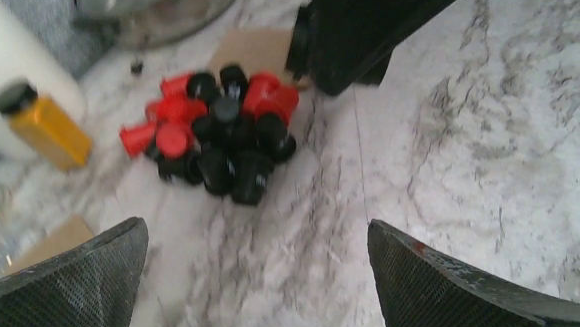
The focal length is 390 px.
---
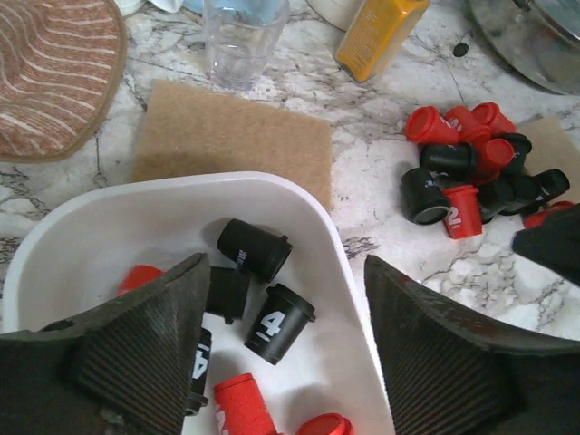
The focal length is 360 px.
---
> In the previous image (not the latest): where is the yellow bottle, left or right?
left
